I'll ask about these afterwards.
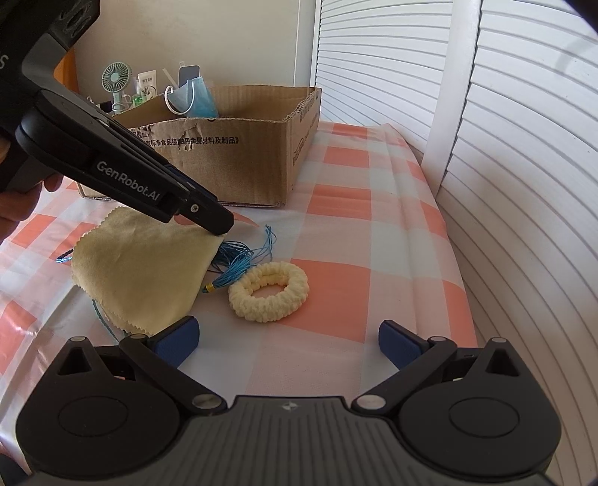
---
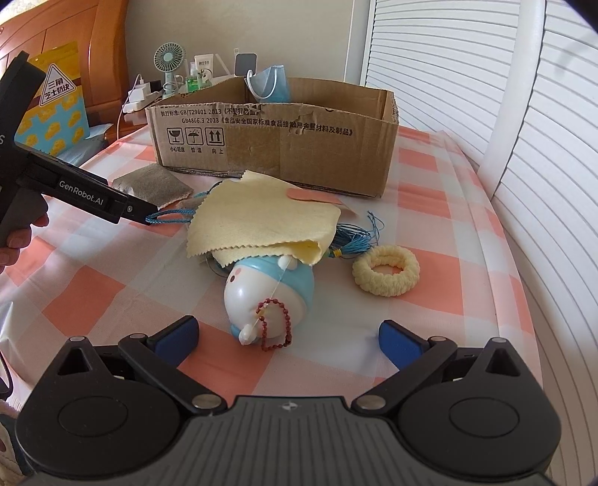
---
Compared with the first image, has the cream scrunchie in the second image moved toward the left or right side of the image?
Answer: right
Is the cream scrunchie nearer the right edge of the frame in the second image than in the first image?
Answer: yes
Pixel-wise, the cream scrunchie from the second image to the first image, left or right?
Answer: left
